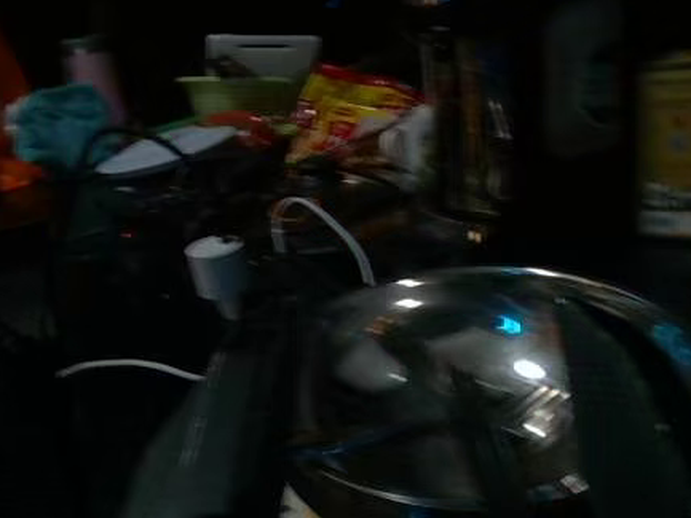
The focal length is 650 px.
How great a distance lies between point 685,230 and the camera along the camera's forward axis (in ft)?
1.65

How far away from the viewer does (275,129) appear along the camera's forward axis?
1.08 meters

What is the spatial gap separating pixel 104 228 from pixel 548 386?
0.64 m

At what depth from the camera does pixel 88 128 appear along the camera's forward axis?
104.3 cm

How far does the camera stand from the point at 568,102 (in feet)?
1.52

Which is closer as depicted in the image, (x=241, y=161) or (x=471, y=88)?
(x=471, y=88)

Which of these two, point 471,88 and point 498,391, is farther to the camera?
point 471,88

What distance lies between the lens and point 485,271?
1.017 ft

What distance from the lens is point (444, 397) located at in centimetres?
26.2

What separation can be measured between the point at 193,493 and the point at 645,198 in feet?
1.70

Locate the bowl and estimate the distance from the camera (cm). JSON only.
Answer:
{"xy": [485, 399], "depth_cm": 25.8}

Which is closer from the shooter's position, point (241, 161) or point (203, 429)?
point (203, 429)

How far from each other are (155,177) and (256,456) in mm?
933

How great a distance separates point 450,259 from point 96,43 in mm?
835

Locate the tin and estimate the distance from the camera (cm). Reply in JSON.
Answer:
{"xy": [685, 142], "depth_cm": 48.3}

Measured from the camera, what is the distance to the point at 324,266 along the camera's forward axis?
491 mm

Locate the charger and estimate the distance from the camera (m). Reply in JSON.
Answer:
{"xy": [217, 270], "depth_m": 0.412}

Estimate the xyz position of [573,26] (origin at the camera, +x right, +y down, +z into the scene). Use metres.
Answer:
(0.163, -0.167, 0.449)

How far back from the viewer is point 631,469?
76 mm

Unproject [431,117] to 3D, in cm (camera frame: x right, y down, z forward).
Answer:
(7.1, -11.7, 52.4)
